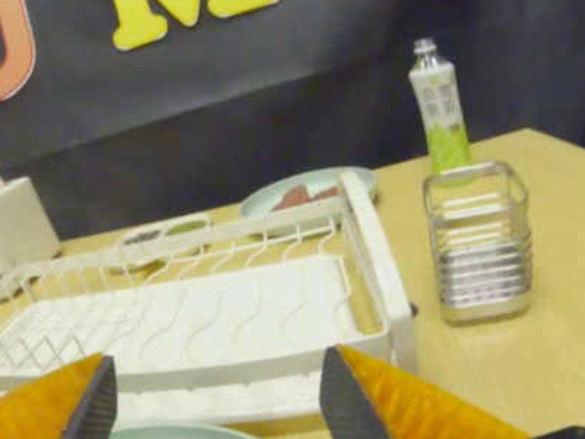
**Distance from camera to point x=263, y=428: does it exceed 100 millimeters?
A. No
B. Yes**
B.

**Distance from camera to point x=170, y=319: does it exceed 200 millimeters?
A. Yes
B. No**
A.

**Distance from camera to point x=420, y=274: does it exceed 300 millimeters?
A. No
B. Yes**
B.

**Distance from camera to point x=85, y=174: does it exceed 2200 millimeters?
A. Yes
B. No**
B.

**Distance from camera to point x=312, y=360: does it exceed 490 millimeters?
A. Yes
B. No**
B.

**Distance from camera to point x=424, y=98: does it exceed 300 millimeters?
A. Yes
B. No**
A.

